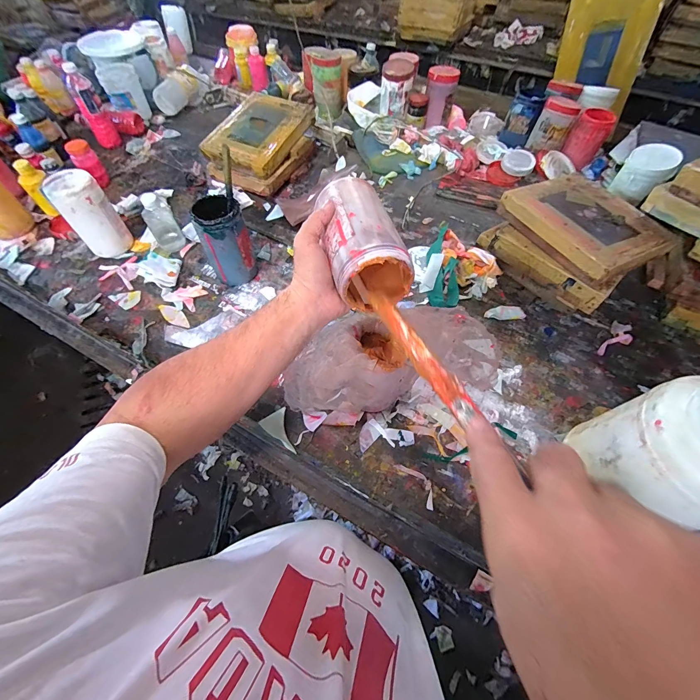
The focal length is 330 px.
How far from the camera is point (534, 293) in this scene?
73.1 centimetres

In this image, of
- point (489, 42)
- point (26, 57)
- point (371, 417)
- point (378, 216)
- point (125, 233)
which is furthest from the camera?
point (489, 42)

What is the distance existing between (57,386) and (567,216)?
2255 mm

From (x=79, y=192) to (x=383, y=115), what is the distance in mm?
873

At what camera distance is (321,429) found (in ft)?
1.887

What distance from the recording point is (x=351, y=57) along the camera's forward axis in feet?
3.465

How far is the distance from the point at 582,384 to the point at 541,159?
677 mm

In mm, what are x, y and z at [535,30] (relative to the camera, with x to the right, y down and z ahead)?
(770, -1326, 1353)

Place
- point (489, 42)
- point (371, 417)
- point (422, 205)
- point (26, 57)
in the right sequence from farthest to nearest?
point (489, 42) → point (26, 57) → point (422, 205) → point (371, 417)

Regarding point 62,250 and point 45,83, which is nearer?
point 62,250

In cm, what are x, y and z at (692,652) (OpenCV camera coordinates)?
(11.3, 10.0, 10.7)

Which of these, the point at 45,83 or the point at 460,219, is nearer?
the point at 460,219

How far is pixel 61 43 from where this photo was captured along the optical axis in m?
1.141

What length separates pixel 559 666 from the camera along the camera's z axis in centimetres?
11.9

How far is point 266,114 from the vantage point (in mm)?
905

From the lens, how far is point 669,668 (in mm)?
107

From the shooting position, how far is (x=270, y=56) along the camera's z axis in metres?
1.123

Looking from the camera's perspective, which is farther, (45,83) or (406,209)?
(45,83)

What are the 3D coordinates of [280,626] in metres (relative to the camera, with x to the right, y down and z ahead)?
(-0.060, 0.237, 0.279)

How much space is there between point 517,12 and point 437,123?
2.499ft

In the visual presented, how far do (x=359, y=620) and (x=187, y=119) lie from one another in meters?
1.479

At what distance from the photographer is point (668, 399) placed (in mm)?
371

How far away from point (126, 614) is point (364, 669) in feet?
0.637
